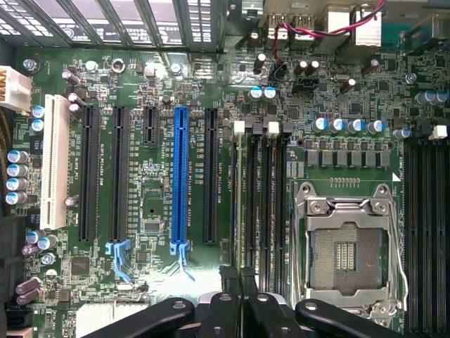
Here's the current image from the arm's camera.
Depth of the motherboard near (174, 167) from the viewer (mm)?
187 mm

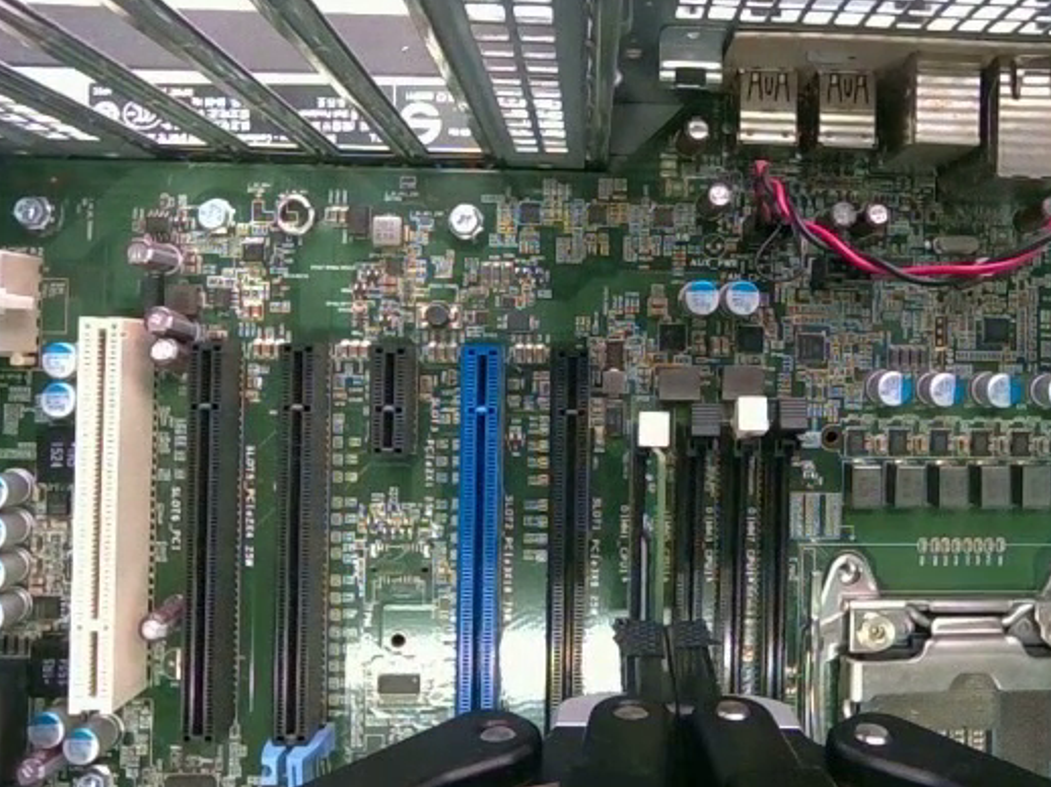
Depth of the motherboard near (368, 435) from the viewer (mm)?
187 mm

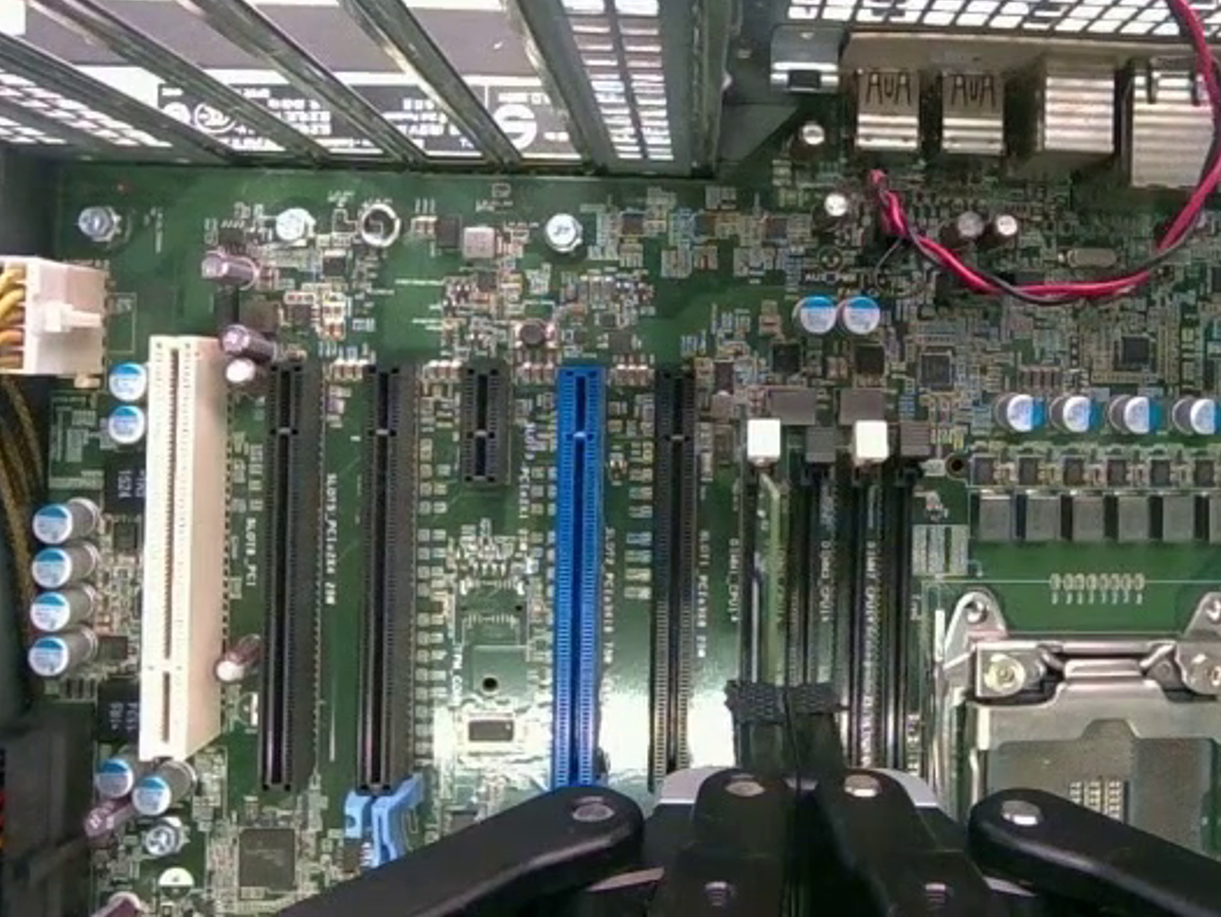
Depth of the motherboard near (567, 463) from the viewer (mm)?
196 mm

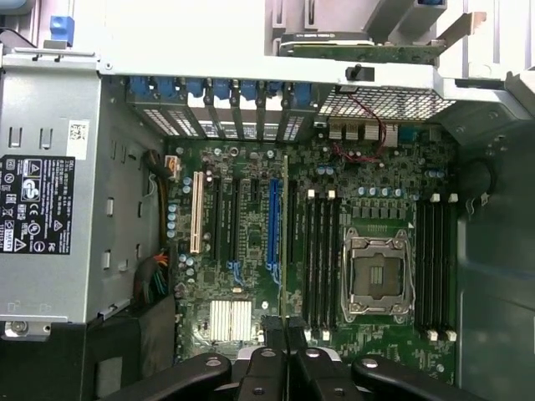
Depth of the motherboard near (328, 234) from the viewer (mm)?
360 mm

